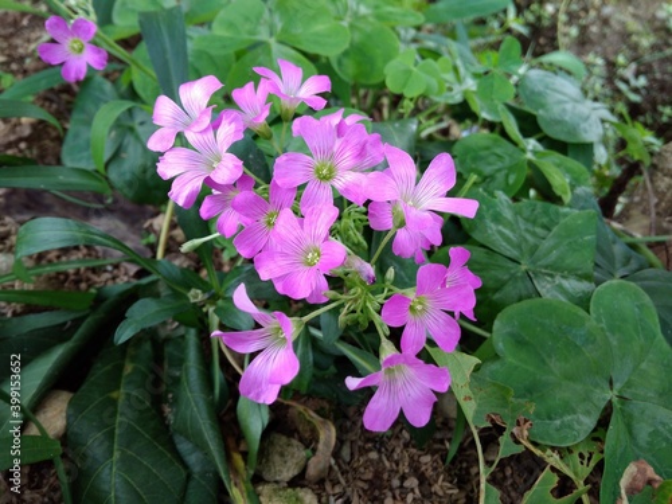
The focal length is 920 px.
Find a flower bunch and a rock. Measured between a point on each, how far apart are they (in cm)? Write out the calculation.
Flower bunch: at (315, 226), depth ≈ 18.6 cm
Rock: at (281, 458), depth ≈ 24.2 cm
Offset in the image plane ≈ 6.1 cm
Depth offset = 24.2 - 18.6 = 5.6 cm
Total distance = √(offset in the image plane² + depth offset²) = √(6.1² + 5.6²) = 8.3 cm
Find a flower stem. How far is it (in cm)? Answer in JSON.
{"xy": [164, 230], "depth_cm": 28.5}
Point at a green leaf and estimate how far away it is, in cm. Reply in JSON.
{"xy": [195, 401], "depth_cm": 23.7}
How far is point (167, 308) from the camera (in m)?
0.232
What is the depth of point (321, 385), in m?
0.241
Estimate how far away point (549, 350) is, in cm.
23.1
